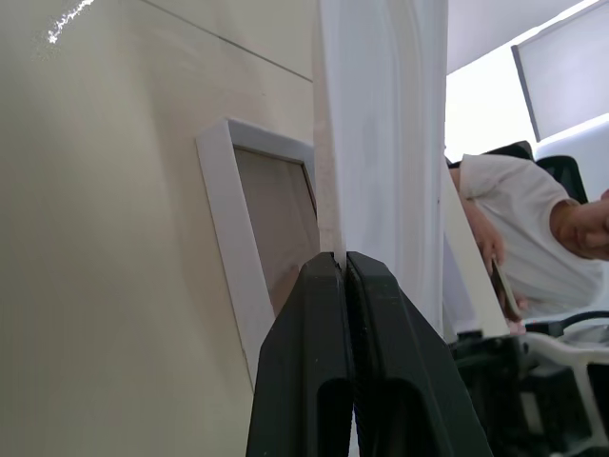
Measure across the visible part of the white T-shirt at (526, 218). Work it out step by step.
Physical size ≈ 44.4 cm
Edges: (493, 155), (573, 308)
Size in the image = √((573 - 493)² + (308 - 155)²) = 173 px
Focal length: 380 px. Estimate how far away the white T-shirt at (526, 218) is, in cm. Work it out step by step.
Depth = focal length · physical size / size in the image = 380 · 44.4 / 173 = 97.5 cm
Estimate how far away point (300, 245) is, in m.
0.22
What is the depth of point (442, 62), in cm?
15.9
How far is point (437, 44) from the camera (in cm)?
15.6
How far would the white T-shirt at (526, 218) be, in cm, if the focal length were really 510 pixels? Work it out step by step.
Depth = focal length · physical size / size in the image = 510 · 44.4 / 173 = 130.9 cm
